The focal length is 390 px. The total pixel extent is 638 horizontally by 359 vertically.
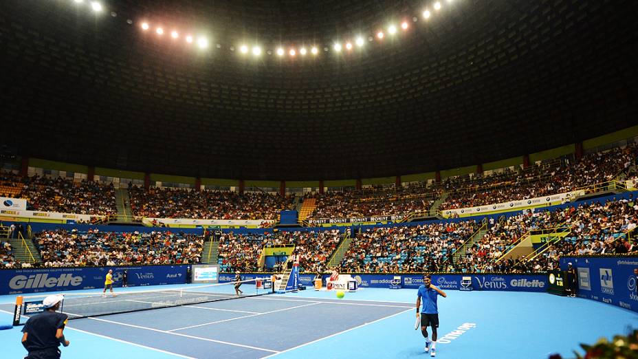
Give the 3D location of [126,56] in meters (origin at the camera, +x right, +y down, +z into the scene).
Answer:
(-18.85, -12.00, 38.59)

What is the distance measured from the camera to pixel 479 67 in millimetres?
37188

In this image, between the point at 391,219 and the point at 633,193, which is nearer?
the point at 633,193

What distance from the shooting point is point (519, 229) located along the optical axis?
33625mm

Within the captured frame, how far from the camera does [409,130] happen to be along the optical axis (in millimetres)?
46844

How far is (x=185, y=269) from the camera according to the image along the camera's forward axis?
41.0 metres

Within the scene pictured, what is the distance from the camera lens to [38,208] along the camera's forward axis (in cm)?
4069

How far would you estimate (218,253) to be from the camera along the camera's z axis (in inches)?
1790

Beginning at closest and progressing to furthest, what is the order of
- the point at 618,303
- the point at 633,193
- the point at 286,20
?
1. the point at 618,303
2. the point at 633,193
3. the point at 286,20

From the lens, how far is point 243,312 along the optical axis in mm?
19453

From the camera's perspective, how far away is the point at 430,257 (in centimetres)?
3569

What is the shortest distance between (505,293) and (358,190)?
3088 cm

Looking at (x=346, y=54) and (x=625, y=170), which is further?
(x=346, y=54)

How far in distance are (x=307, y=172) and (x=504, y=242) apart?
29026mm

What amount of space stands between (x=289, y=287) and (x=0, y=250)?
79.6 ft

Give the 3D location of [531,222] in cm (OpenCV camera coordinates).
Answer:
(1797, 363, 3334)

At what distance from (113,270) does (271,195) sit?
25.6 metres

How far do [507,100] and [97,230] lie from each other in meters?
43.8

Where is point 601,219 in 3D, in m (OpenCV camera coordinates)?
(19.30, 2.70, 27.00)

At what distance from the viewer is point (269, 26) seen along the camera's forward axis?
40.7 m

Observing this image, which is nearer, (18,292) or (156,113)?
(18,292)

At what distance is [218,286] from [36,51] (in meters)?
26.9

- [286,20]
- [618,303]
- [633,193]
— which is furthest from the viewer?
[286,20]
